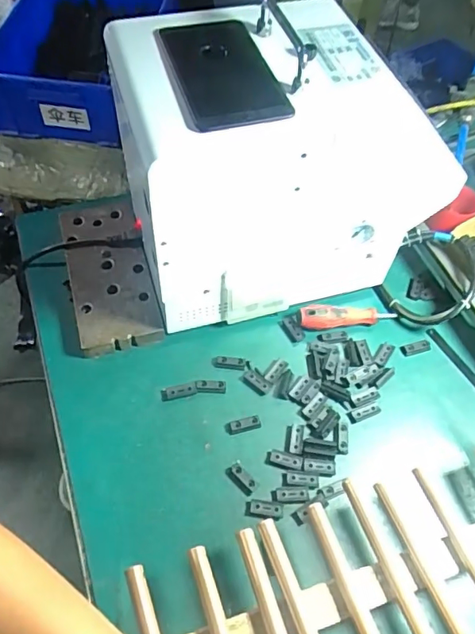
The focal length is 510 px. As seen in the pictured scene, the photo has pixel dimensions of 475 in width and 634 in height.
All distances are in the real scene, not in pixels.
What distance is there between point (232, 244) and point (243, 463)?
0.241m

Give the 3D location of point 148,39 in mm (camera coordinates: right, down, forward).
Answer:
(-87, -272, 502)

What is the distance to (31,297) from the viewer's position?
0.707 metres

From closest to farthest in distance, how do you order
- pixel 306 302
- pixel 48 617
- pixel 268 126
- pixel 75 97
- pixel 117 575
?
pixel 48 617 → pixel 268 126 → pixel 117 575 → pixel 306 302 → pixel 75 97

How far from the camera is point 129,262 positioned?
27.16 inches

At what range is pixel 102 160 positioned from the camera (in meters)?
1.182

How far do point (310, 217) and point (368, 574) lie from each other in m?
0.350

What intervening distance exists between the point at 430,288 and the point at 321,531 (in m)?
0.390

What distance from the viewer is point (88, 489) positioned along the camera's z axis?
550mm

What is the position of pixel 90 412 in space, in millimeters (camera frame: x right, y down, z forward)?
(-177, 115, 606)

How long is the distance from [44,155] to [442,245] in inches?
35.07

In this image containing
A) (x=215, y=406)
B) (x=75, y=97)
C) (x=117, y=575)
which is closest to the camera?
(x=117, y=575)

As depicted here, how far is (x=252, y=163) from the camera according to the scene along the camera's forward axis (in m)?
0.460

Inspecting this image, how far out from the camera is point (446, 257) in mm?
687

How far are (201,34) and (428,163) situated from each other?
0.930 ft

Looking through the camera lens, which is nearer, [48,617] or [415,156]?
[48,617]

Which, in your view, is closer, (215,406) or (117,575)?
(117,575)

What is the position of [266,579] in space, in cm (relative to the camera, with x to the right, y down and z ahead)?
(2.6, 23.3, 44.8)

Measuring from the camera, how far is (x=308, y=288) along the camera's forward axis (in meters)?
0.648

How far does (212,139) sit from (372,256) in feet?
0.914

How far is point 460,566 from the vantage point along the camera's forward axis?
0.477m

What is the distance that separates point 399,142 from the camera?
0.534m
